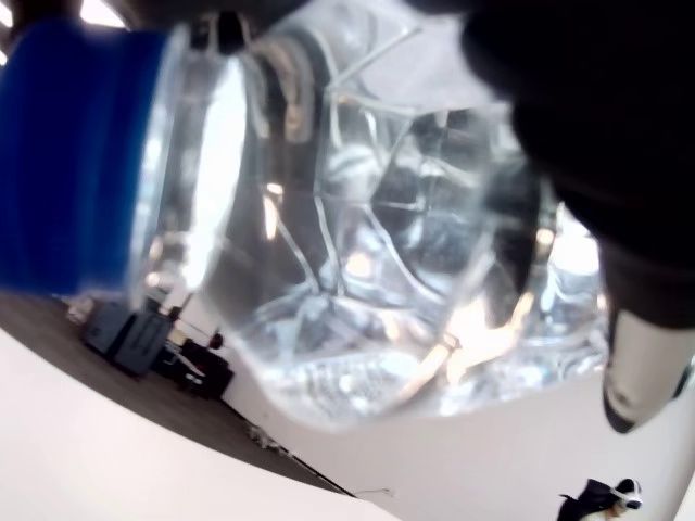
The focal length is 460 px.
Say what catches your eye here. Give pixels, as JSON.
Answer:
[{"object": "bottle", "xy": [358, 229]}]

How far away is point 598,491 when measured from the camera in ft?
6.439
